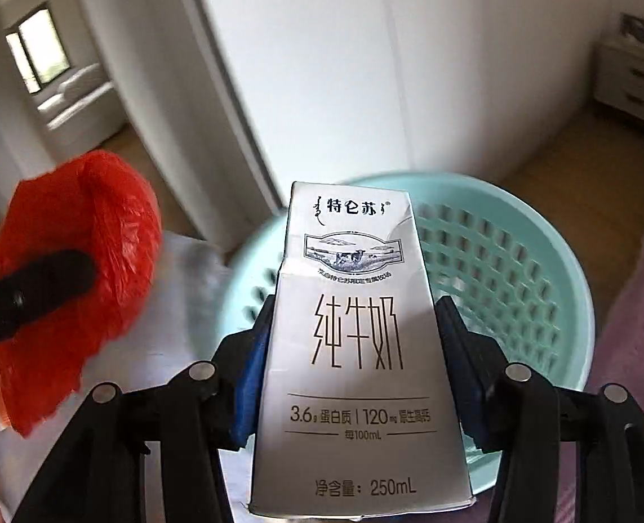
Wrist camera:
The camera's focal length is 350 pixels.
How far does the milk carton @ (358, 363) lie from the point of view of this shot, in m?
About 0.094 m
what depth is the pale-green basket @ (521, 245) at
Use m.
About 0.255 m
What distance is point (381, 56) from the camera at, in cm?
About 59.3 cm
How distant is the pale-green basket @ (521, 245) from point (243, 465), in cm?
About 27.3 cm
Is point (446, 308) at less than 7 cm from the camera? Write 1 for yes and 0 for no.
0
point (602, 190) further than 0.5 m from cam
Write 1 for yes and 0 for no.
1
